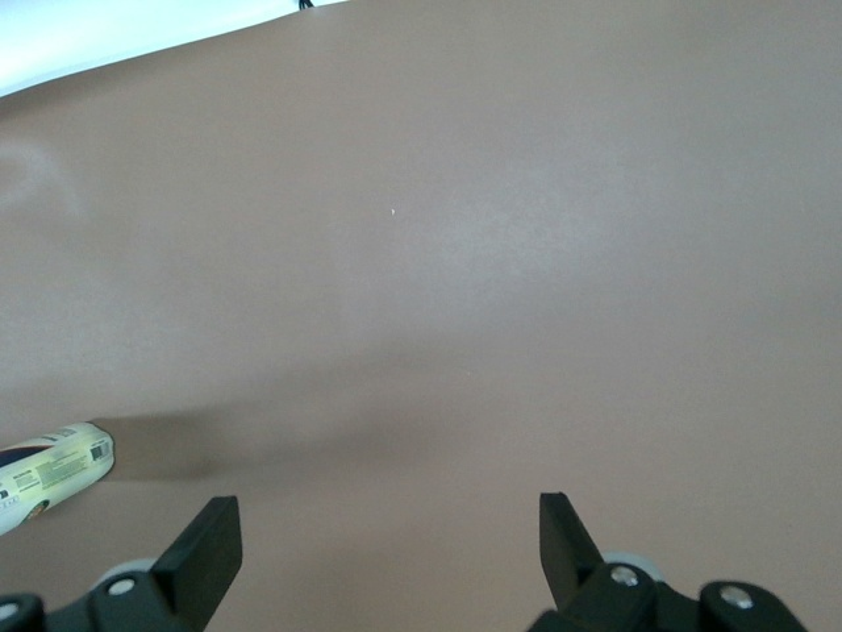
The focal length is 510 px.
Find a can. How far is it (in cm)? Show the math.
Location: (50, 473)
Opposite edges: (31, 440), (63, 499)
Size in the image = √((63 - 31)² + (499 - 440)²) = 67 px
True size ≈ 6.8 cm
Distance from the camera = focal length · true size / size in the image = 510 · 6.8 / 67 = 51.8 cm
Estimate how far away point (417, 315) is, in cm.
57.3
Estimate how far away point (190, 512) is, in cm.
59.7
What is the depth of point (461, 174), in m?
0.563
